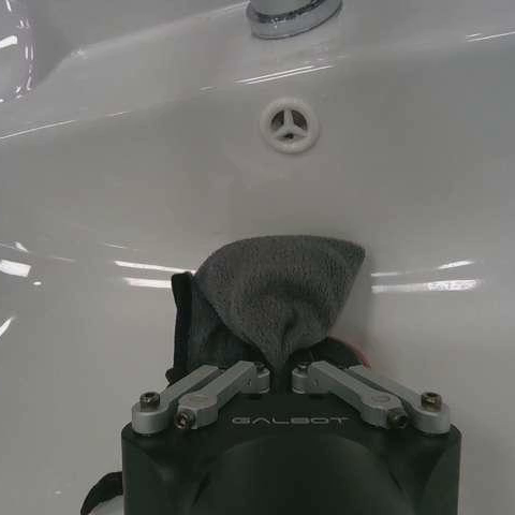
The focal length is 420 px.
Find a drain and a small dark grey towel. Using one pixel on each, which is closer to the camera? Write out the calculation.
Drain: at (289, 126), depth ≈ 19.9 cm
Small dark grey towel: at (265, 297), depth ≈ 17.5 cm
Compare the depths: 17.5 < 19.9
Closer: small dark grey towel
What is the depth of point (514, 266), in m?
0.200
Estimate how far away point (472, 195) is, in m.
0.196
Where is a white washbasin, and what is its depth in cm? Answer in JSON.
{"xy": [68, 193], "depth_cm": 25.4}
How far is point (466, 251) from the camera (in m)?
0.207
